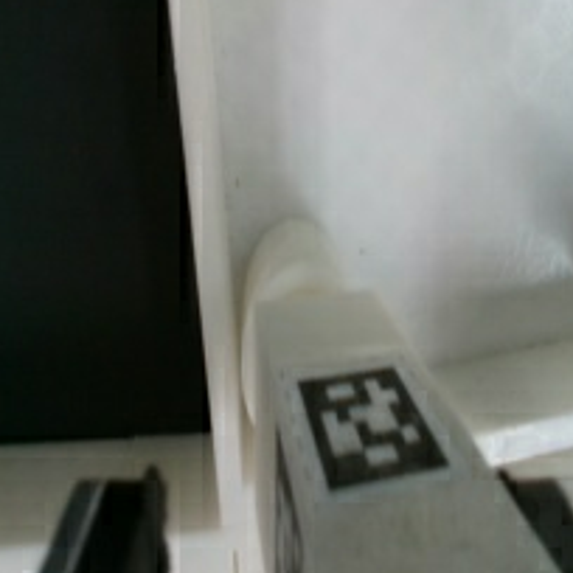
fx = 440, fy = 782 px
**Question:** Estimate how far point [223, 167] lies from the slab located at [400, 133] in the physical scene. Report lengths in m.
**Answer:** 0.053

**Question:** Has the slab located at [400, 133] got more than 0.2 m of space between it and the camera? (Y/N)
**Answer:** N.

**Question:** what depth is point [4, 282] at
Report lengths in m.
**Answer:** 0.134

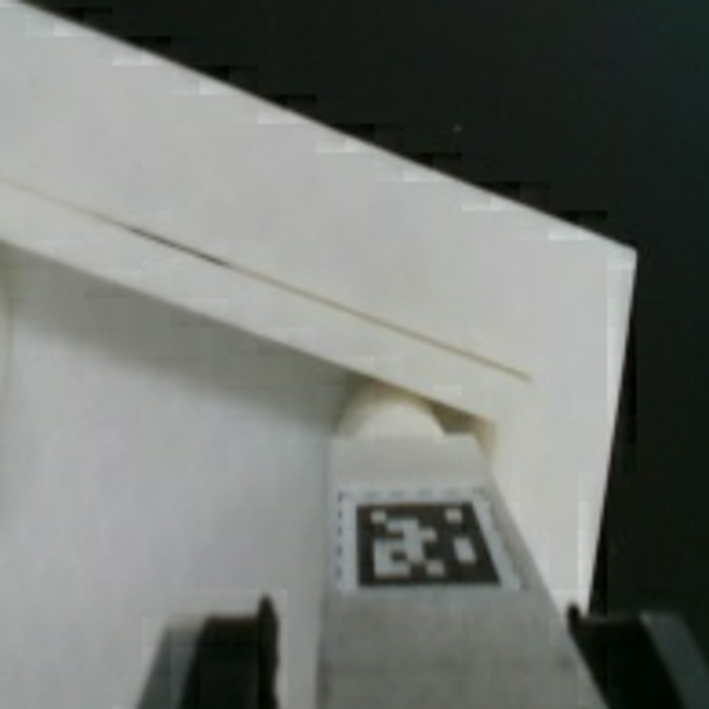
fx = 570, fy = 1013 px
**Question:** Estimate how far point [543, 347] lies from point [696, 183] in the physical scene. Report lengths in m.
**Answer:** 0.064

**Question:** Has point [318, 45] got more than 0.061 m of space between it and the camera? (Y/N)
**Answer:** Y.

**Question:** what depth is the socket located at [405, 416] at
Report lengths in m.
**Answer:** 0.132

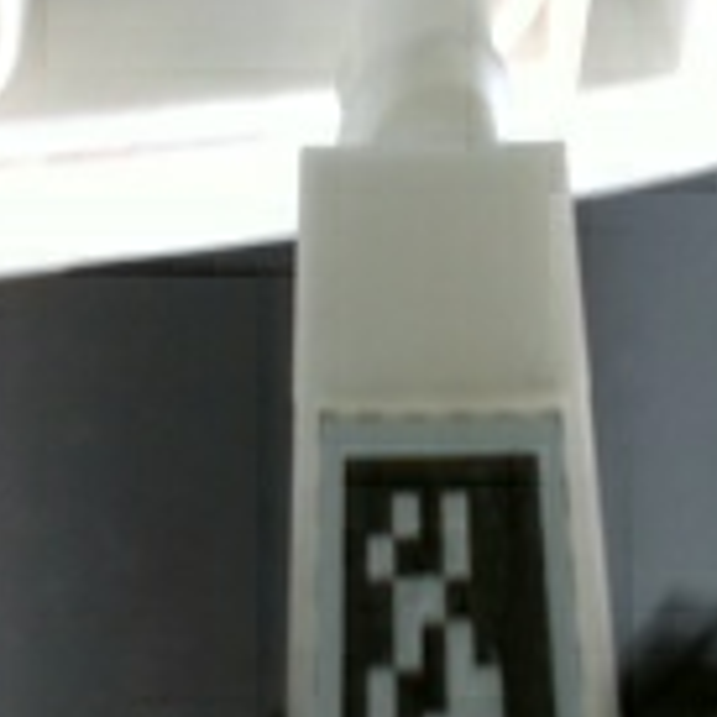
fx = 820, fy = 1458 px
**Question:** Estimate how far point [557, 102] lies from point [321, 416] in the physical scene. Report lengths in m.
**Answer:** 0.132

**Question:** Has point [217, 2] got more than 0.3 m of space between it and the camera? (Y/N)
**Answer:** N.

**Question:** what depth is point [363, 191] at
Report lengths in m.
**Answer:** 0.086

